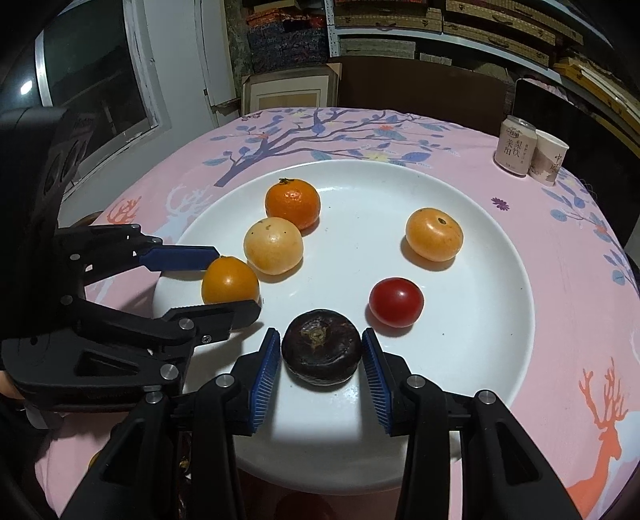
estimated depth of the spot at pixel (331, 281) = 17.2 cm
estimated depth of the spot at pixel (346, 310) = 15.7 cm
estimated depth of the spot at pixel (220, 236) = 19.7 cm
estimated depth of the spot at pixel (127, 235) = 13.2 cm
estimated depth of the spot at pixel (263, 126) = 44.9 cm
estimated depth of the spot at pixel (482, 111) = 78.1 cm
